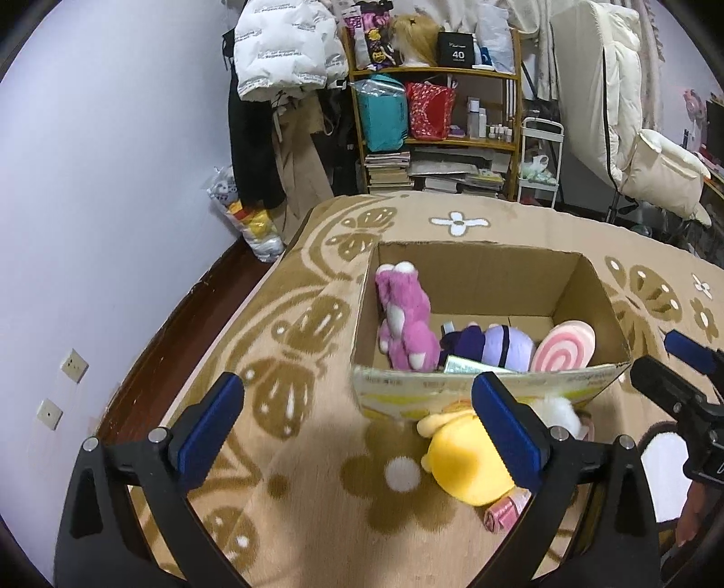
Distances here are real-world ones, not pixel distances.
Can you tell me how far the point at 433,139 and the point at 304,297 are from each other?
0.959 metres

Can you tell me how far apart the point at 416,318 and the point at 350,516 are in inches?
7.62

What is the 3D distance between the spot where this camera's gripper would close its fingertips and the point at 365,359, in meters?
0.108

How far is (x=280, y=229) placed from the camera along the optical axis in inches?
46.30

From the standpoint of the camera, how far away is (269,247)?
119.9cm

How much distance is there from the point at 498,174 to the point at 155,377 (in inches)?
66.53

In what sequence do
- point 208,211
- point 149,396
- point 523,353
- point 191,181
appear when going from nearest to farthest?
point 523,353 < point 149,396 < point 191,181 < point 208,211

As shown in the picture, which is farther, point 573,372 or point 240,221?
point 240,221

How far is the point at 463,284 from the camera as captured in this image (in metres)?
0.298

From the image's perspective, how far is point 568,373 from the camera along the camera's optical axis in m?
0.155

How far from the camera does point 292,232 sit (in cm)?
122.4

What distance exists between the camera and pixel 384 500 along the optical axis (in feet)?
0.642

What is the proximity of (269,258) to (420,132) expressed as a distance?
872 mm

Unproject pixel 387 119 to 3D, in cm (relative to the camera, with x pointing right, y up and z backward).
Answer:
(11.5, 69.0, -93.4)

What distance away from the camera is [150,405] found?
763 mm

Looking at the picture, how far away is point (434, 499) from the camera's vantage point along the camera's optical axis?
191 mm

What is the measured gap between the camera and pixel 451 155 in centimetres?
107.9

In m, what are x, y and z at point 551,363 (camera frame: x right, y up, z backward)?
(0.180, -0.064, -0.209)

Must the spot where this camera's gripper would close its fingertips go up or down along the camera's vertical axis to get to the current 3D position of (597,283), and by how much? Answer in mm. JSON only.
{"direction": "up", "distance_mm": 47}

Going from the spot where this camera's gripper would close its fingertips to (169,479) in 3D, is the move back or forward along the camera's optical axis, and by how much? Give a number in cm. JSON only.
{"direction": "back", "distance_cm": 8.4}

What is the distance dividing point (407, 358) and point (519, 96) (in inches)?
44.63

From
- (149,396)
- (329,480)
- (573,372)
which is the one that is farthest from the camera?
(149,396)

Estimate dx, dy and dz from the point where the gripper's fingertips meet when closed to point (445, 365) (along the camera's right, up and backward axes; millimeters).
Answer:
(78, -27, -102)

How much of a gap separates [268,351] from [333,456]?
0.536 feet

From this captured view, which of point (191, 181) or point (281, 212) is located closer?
point (191, 181)

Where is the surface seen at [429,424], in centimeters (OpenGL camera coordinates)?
(6.1, -11.2, -21.8)

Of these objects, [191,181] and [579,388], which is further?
[191,181]
